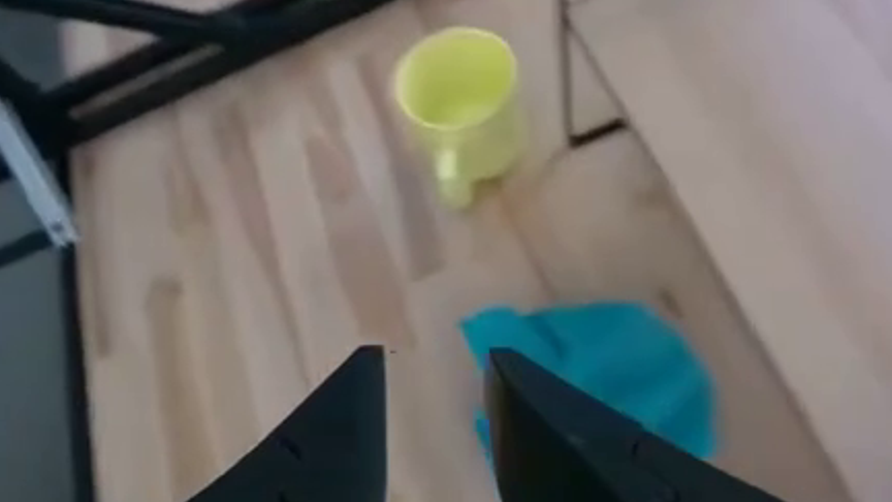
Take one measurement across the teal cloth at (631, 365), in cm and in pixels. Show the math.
Real size: about 14.6 cm
Edges: (489, 308), (711, 398)
Size in pixels = sqrt((711 - 489)^2 + (398 - 308)^2) = 240 px
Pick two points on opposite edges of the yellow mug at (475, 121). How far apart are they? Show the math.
Real size: about 11.3 cm
Edges: (434, 34), (500, 174)
Size in pixels = sqrt((500 - 434)^2 + (174 - 34)^2) = 155 px
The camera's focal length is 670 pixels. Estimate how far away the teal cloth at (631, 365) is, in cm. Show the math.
Distance from the camera = focal length * real size / size in pixels = 670 * 14.6 / 240 = 40.8 cm
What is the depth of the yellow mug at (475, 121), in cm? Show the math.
Distance from the camera = focal length * real size / size in pixels = 670 * 11.3 / 155 = 48.8 cm
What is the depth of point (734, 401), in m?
0.419
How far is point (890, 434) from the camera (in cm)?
26.6
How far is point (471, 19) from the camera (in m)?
0.605
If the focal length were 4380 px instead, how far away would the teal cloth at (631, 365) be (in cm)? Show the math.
Distance from the camera = focal length * real size / size in pixels = 4380 * 14.6 / 240 = 266.4 cm
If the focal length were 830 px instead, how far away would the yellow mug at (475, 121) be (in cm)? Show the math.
Distance from the camera = focal length * real size / size in pixels = 830 * 11.3 / 155 = 60.5 cm
